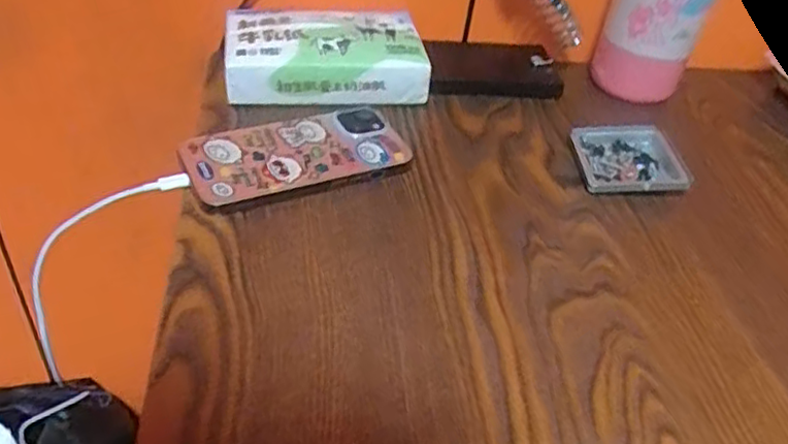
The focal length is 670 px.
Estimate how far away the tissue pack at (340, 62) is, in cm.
47.8
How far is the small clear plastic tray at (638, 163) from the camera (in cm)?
46.3
